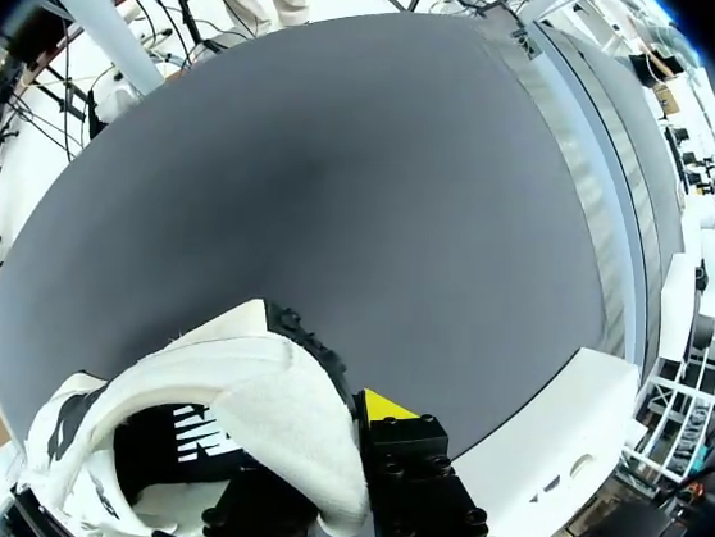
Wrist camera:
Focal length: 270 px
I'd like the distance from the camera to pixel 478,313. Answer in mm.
That's 313 mm.

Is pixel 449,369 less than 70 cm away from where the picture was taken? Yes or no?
Yes.

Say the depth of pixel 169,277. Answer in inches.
About 10 in.

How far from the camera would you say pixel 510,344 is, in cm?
32 cm from the camera.

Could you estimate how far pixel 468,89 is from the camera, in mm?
Looks like 319 mm.

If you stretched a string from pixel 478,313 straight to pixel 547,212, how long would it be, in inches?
Best guess: 8 in.

